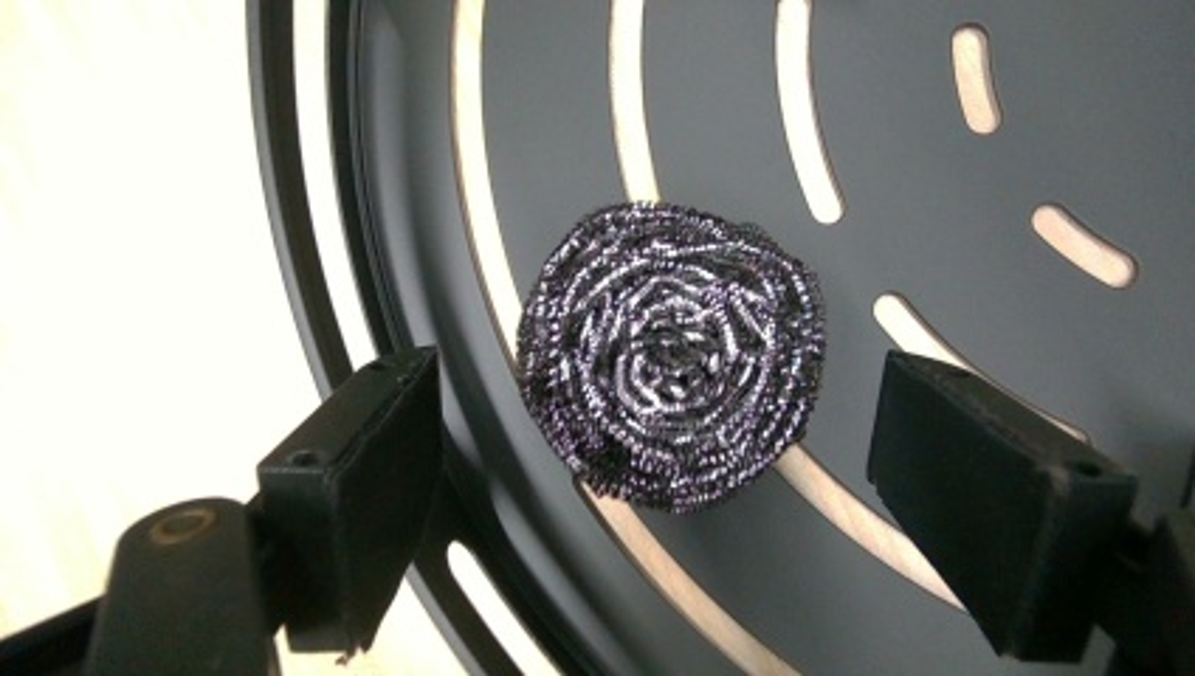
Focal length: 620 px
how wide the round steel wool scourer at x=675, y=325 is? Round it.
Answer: 6 cm
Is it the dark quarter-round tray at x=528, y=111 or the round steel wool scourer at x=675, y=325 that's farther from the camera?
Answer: That would be the dark quarter-round tray.
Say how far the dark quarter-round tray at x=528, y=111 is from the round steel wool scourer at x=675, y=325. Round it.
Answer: I get 8 cm.
